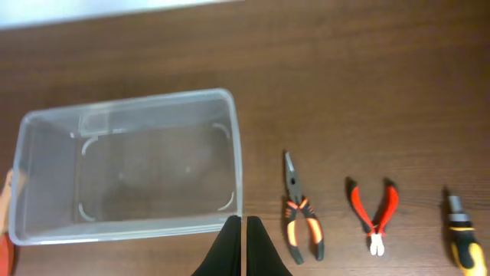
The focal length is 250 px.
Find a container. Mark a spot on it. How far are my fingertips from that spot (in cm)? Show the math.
Where the fingertips would meet: pixel (242, 228), depth ≈ 9.5 cm
Container: pixel (128, 163), depth ≈ 43.9 cm
Forward = object depth - fingertip depth = 43.9 - 9.5 = 34.4 cm
Right of the fingertips ≈ -20.3 cm
Down from the fingertips ≈ 1.2 cm
Total distance = √(forward² + right² + down²) = √(34.4² + (-20.3)² + 1.2²) = 40.0 cm
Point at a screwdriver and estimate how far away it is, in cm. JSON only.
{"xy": [465, 246], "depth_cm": 34.3}
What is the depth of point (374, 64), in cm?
44.1
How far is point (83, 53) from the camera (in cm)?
50.3
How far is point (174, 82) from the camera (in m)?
0.468
